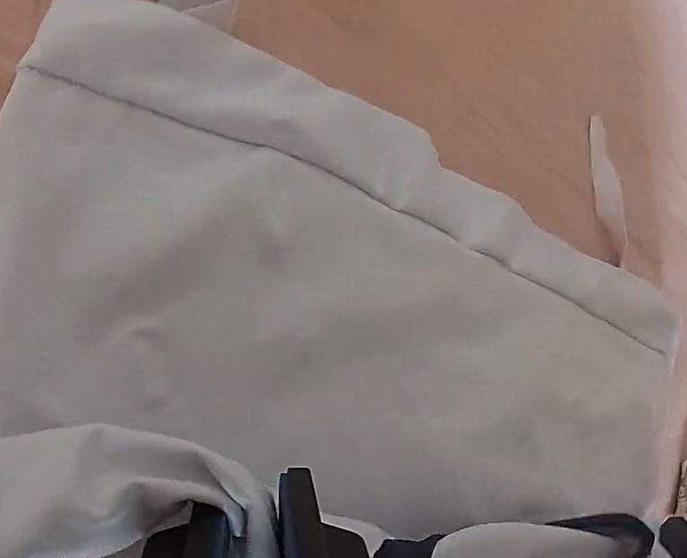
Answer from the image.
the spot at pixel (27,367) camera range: 11 centimetres.
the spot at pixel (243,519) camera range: 10 centimetres.
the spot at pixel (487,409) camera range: 17 centimetres.
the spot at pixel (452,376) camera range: 17 centimetres.
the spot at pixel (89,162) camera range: 13 centimetres.
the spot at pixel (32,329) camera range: 11 centimetres.
